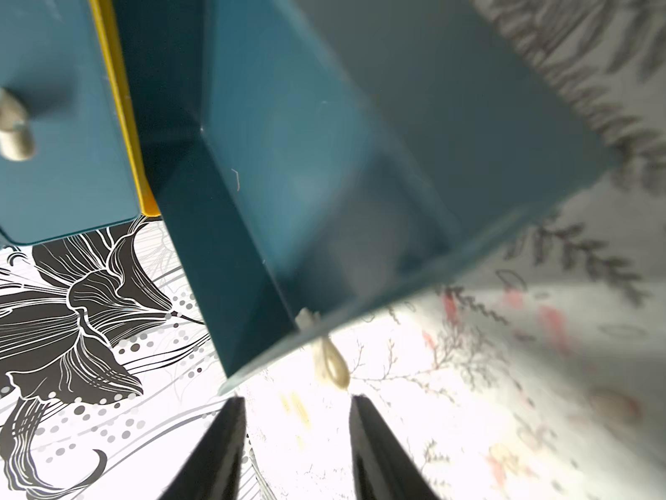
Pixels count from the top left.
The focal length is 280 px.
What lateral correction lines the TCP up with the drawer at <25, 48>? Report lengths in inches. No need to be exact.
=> 4 inches left
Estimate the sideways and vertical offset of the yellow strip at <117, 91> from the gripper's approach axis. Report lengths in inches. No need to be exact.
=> 3 inches left and 4 inches up
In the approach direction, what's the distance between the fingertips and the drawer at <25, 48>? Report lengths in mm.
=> roughly 57 millimetres
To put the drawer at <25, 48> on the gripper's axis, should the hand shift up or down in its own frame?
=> up
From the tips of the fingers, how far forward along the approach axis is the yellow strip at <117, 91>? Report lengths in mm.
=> roughly 81 millimetres
